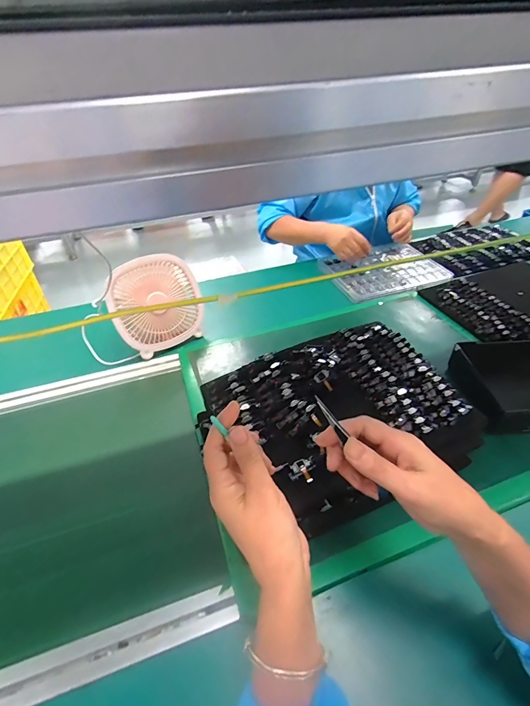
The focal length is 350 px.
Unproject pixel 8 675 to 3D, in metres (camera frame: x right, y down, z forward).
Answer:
(-0.274, 0.346, 0.369)

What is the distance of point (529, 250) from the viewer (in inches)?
34.30

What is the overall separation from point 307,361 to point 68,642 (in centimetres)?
45.2

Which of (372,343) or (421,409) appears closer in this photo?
(421,409)

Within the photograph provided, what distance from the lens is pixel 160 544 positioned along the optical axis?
46.0cm

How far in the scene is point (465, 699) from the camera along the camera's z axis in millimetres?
343

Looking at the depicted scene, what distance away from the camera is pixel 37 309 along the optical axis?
6.026 ft

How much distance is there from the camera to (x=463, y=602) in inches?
14.75

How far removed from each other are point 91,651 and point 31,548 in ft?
0.534

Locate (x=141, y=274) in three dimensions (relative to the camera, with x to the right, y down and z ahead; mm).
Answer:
(-252, -160, 706)

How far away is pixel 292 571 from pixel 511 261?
937 millimetres

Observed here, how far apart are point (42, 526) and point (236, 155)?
570 mm

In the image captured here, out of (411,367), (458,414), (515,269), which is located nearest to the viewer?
(458,414)

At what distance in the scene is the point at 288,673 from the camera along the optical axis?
0.785ft

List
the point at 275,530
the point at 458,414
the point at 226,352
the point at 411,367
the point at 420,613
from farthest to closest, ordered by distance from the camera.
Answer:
the point at 226,352
the point at 411,367
the point at 458,414
the point at 420,613
the point at 275,530

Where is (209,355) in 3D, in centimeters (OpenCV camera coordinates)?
(-11.6, 0.5, 71.5)

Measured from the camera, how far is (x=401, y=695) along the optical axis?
0.367 meters

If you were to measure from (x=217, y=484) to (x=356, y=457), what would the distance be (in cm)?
11.2

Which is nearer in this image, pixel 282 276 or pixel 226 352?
pixel 226 352

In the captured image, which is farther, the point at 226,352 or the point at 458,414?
the point at 226,352

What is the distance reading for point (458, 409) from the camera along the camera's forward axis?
45.8 cm

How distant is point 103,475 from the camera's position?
54.8 centimetres

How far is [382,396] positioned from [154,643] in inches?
15.52
